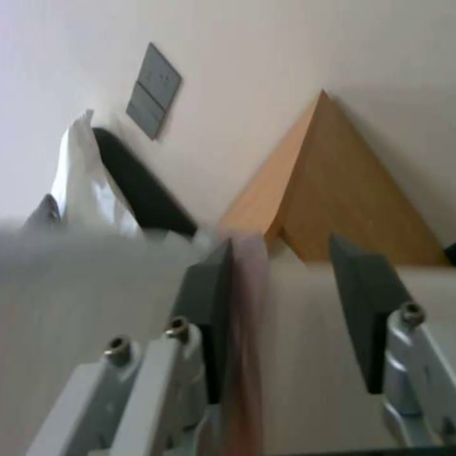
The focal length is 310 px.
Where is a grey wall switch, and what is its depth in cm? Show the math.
Position in the image: (158, 83)
Edge pixels: (135, 85), (173, 98)
Span in the image = √((173 - 135)² + (98 - 85)²) = 40 px
Real span ≈ 9.8 cm
Depth = focal length × real span / span in the image = 310 × 9.8 / 40 = 76.0 cm
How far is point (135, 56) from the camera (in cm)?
68.8
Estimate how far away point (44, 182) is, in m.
0.999
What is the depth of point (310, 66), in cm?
58.9
